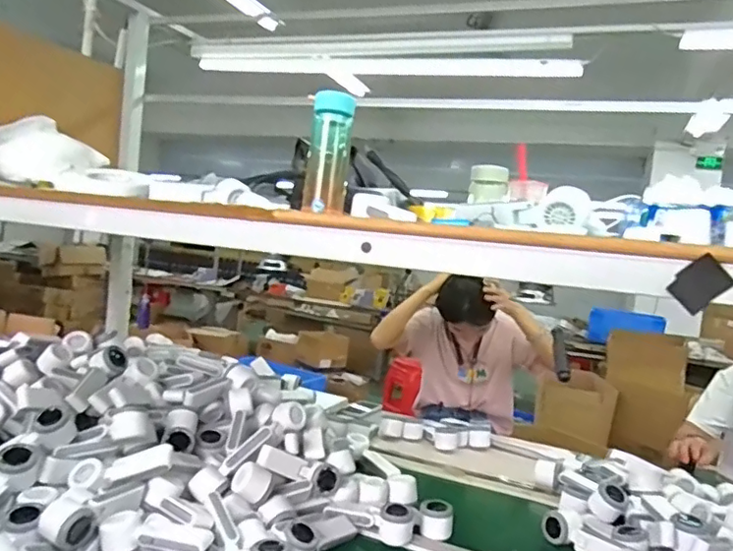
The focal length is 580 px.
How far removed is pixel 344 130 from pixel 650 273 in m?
0.506

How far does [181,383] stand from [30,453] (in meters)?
0.318

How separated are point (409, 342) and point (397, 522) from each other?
1.009 metres

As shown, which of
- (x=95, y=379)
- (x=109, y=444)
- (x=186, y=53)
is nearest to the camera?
(x=109, y=444)

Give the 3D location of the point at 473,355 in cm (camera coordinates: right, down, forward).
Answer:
(35.9, 26.9, 195.4)

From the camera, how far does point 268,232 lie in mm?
754

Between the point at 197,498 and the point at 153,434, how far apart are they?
0.160m

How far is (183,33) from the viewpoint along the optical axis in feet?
6.193

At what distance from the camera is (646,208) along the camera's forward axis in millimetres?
819

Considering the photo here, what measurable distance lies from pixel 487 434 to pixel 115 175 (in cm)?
116.0

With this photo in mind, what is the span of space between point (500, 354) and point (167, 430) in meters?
1.184

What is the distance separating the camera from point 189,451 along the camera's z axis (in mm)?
1087

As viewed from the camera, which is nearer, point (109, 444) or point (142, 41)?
point (109, 444)

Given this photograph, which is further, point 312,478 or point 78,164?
point 78,164

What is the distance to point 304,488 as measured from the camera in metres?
1.083

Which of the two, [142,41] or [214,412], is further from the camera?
[142,41]

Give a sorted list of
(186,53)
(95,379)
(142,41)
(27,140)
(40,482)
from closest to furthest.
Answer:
(40,482), (95,379), (27,140), (142,41), (186,53)

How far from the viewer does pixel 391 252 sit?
0.708 meters

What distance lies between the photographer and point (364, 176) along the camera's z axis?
1252 millimetres

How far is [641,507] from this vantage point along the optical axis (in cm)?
113.0

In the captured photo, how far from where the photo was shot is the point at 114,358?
119.0cm

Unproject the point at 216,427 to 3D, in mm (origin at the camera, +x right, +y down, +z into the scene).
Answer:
(-309, 313, 1199)

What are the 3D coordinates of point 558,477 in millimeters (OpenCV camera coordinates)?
(436, 458, 1318)
